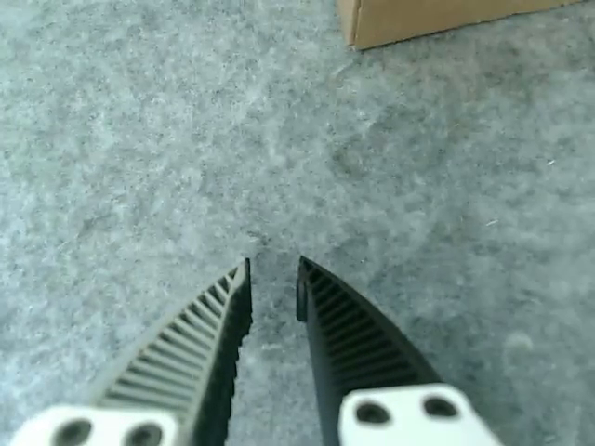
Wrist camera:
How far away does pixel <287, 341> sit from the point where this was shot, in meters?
0.177 meters
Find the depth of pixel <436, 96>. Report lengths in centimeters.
20.5 centimeters
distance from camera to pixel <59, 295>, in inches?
7.6 inches
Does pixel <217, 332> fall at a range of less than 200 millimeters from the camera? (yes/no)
yes
